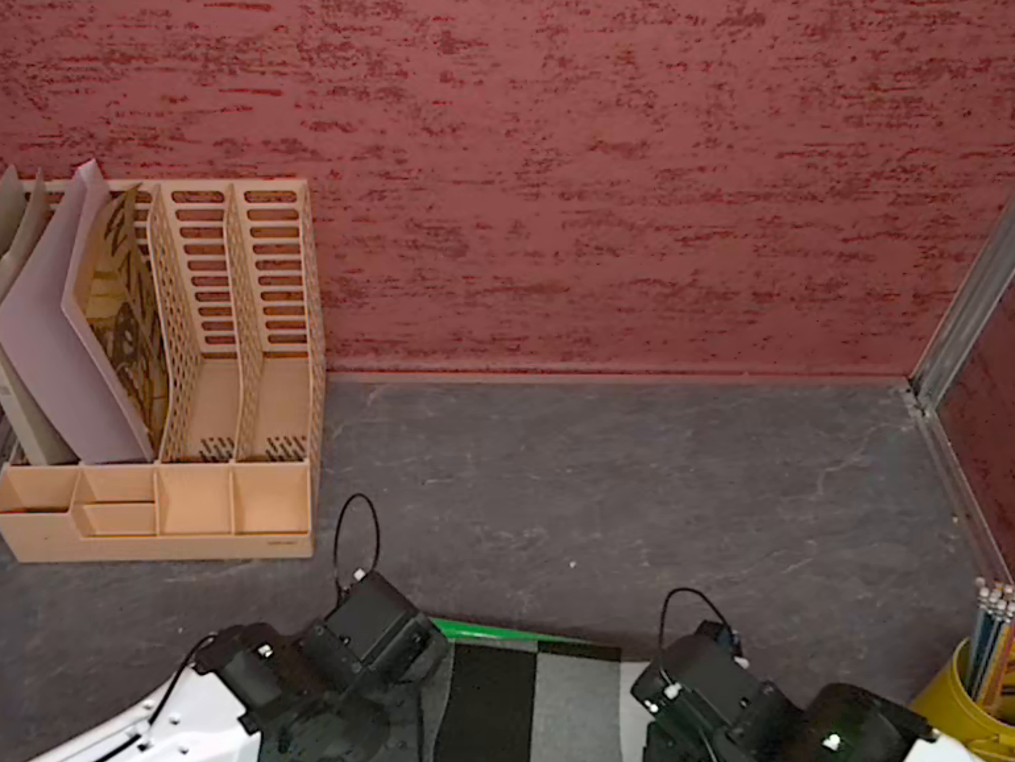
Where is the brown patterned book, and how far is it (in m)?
(119, 289), 1.026 m
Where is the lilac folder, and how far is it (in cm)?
(75, 402), 104.3 cm
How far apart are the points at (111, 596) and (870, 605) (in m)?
0.82
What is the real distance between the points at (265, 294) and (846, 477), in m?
0.73
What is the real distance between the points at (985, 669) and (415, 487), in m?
0.60
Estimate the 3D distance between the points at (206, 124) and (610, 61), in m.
0.41
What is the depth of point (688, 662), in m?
0.61
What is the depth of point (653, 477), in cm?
113.8
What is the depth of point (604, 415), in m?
1.20
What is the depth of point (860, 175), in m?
1.04
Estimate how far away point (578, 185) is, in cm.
104.8
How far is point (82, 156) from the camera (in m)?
1.02
